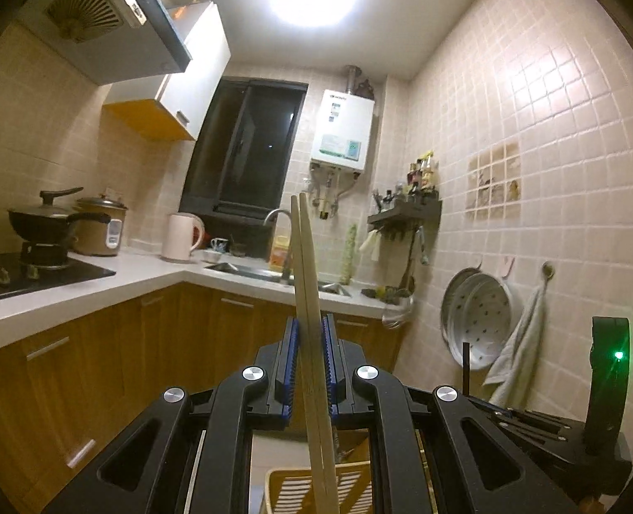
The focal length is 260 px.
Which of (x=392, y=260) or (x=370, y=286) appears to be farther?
(x=370, y=286)

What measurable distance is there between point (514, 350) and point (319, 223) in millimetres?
1364

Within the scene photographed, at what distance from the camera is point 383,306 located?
3.686 feet

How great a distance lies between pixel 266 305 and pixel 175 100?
106.1cm

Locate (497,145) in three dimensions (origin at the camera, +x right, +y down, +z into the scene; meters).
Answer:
(0.596, -0.368, 0.631)

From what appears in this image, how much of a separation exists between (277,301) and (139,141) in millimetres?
1248

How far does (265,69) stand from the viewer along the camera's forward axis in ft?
5.109

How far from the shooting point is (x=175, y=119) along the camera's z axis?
986mm

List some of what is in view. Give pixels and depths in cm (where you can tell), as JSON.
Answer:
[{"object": "towel", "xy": [520, 348], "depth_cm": 39.3}, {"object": "counter", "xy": [144, 272]}, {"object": "rice cooker", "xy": [101, 227]}, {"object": "pink kettle", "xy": [180, 237], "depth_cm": 112.6}, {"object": "wok", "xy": [41, 220]}]

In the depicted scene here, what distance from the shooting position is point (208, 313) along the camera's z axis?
1.039 m

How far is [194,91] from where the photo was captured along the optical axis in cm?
104.8

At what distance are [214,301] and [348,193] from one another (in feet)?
3.502

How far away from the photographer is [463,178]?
834 millimetres

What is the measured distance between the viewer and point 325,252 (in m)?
1.647

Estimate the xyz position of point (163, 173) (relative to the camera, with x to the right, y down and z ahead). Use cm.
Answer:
(-92.5, -51.0, 129.6)

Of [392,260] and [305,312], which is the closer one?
[305,312]

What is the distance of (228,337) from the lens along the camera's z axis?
41.47 inches

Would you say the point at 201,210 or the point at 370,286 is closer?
the point at 370,286
